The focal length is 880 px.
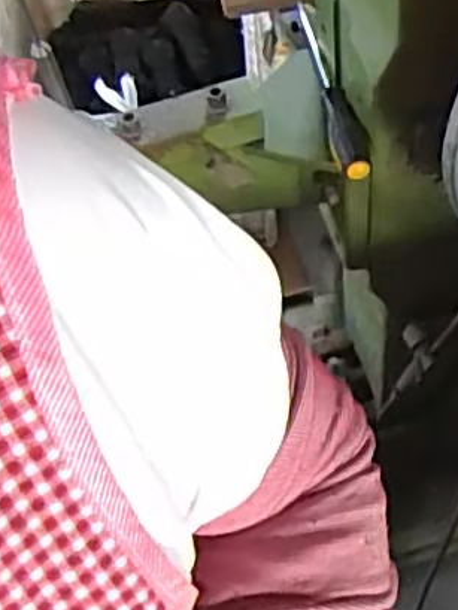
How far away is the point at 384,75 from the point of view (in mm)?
715

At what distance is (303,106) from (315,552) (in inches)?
20.70

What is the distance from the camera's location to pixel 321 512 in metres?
0.378

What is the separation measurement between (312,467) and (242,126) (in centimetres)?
48.6

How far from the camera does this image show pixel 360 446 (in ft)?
1.309

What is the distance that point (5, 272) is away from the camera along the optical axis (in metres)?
0.208

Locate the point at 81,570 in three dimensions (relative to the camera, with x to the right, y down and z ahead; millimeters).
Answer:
(-39, 70, 240)

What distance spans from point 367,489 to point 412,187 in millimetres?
521

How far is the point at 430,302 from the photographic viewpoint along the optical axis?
100.4cm

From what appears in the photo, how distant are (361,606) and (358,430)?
75mm

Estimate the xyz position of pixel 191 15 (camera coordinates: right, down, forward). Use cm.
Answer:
(-7.7, -60.7, 183.3)

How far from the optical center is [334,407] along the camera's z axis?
386mm

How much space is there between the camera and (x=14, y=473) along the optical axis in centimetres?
22.4

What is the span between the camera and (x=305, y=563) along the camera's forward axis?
0.372m

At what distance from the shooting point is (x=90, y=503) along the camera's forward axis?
0.776 feet

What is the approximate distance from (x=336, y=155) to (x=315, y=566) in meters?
0.480

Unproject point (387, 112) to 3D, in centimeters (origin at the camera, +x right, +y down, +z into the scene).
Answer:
(13.8, -16.8, 75.5)
